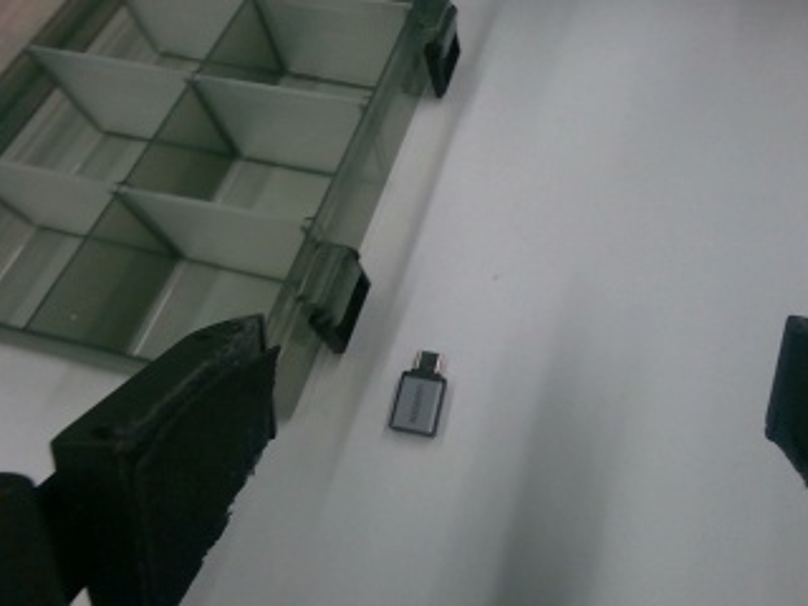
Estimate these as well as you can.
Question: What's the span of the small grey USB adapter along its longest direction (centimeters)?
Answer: That's around 2.7 cm.

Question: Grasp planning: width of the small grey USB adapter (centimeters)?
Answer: I'd estimate 1.4 cm.

